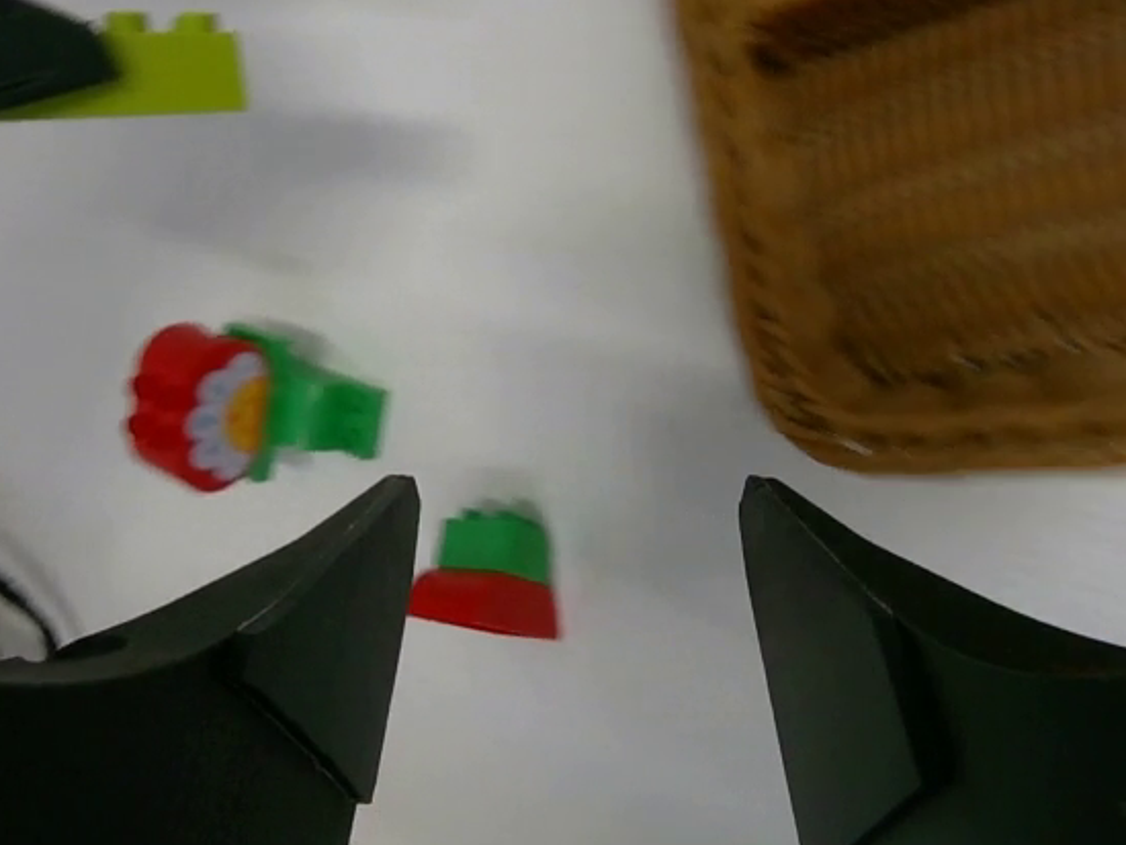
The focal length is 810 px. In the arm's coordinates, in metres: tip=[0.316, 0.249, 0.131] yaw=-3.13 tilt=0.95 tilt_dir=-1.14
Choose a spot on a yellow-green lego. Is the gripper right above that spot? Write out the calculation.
Yellow-green lego: pixel (183, 70)
Going straight down, the gripper lands at: (785, 435)
Error right in the image ≈ -0.109 m
Error up in the image ≈ 0.097 m
Image right, in the arm's axes = (cos(yaw), sin(yaw)) = (cos(-3.13), sin(-3.13)) = (-1.000, -0.012)
Image up, in the arm's axes = (-sin(yaw), cos(yaw)) = (0.012, -1.000)
Move = error right · image right + error up · image up = -0.109 · (-1.000, -0.012) + 0.097 · (0.012, -1.000) = (0.110, -0.096) m
Goal = tip + move = (0.316, 0.249) + (0.110, -0.096) = (0.426, 0.153) m
Length of the move = √(0.110² + (-0.096)²) = 0.146 m
Lined up (within 0.02 m)? 0.146 ≥ 0.02, so no
